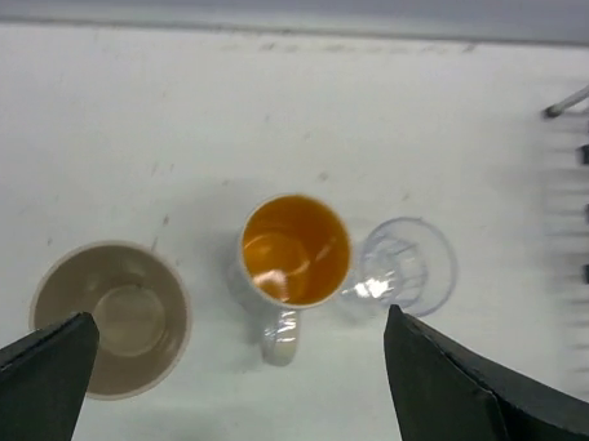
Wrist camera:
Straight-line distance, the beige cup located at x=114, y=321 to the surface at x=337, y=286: 7.7 inches.
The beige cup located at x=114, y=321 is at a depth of 16.5 inches.
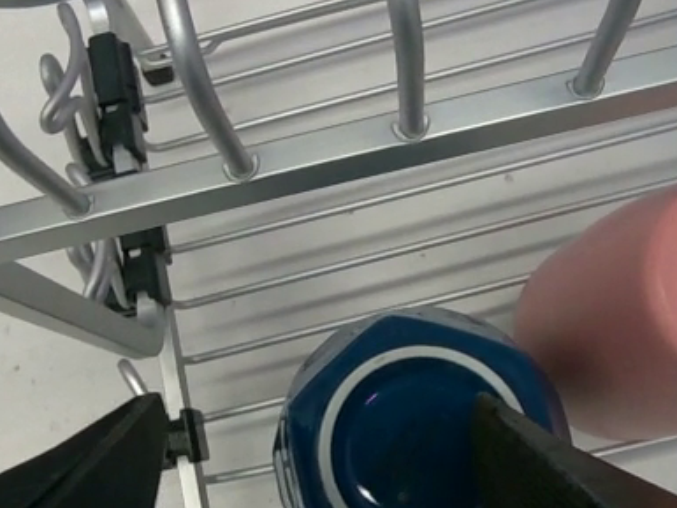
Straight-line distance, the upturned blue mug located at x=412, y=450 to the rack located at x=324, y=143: 2.7 inches.
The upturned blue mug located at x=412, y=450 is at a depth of 5.7 inches.
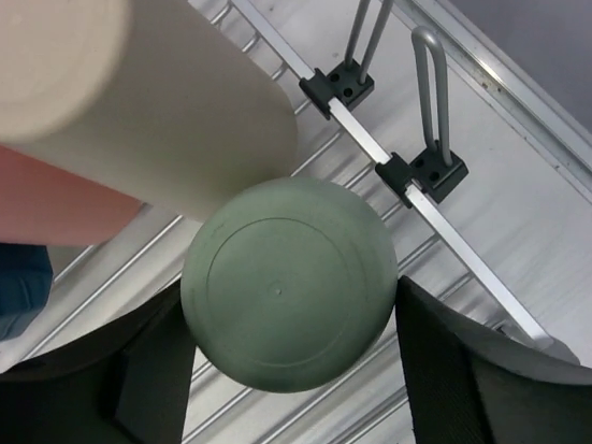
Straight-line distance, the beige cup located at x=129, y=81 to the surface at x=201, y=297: 2.3 inches.
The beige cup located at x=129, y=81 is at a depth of 4.2 inches.
